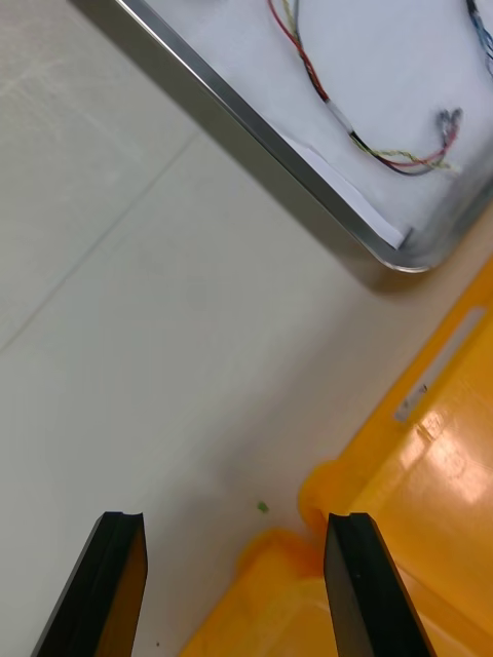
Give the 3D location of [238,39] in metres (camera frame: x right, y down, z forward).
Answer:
(0.001, -0.183, 0.254)

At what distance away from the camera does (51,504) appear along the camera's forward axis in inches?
9.43

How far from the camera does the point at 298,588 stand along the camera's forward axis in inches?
8.20

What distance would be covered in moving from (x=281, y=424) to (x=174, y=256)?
12.9cm

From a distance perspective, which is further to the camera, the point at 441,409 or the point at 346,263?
the point at 346,263

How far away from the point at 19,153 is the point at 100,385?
14.2 cm

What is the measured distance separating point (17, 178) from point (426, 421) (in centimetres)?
26.6

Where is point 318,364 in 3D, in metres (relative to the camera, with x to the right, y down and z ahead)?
(0.055, 0.025, 0.275)

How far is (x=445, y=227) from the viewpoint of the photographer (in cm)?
28.9

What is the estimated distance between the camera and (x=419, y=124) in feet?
0.927

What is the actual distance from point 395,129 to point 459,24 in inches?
3.53

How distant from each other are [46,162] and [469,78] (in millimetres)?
295

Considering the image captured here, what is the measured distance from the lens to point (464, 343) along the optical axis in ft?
0.813

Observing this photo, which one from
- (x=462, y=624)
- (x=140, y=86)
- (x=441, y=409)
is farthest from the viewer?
(x=462, y=624)

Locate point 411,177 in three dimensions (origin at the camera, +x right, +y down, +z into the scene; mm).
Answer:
(122, -106, 283)

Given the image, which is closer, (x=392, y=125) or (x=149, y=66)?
(x=149, y=66)

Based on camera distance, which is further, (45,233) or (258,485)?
(258,485)

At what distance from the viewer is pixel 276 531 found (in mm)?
273

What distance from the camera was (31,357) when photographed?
235 millimetres

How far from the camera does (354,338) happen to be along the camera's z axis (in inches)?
11.02

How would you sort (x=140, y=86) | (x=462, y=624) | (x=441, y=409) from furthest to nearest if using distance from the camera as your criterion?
(x=462, y=624) → (x=140, y=86) → (x=441, y=409)

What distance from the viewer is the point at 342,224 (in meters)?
0.268

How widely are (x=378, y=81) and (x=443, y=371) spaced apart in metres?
0.199
